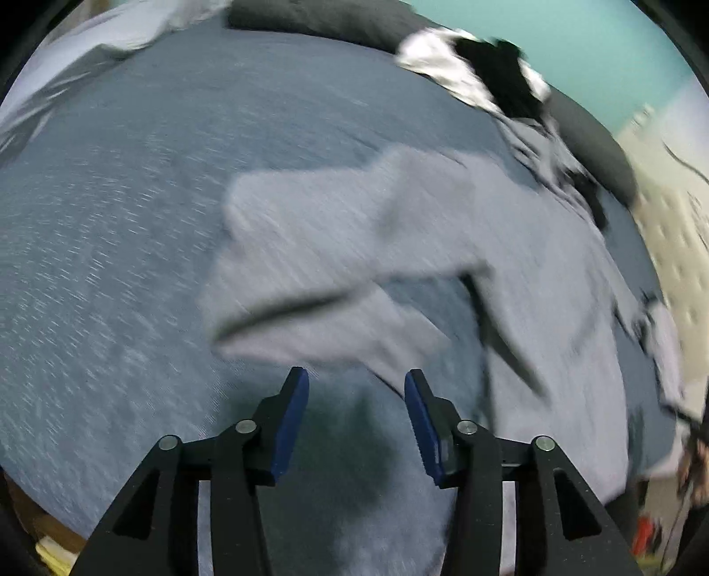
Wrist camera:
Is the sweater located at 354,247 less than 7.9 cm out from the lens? no
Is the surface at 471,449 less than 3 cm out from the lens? no
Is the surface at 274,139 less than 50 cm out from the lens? yes
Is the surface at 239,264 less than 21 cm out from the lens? yes
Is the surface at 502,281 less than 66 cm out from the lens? yes
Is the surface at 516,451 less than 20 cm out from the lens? yes
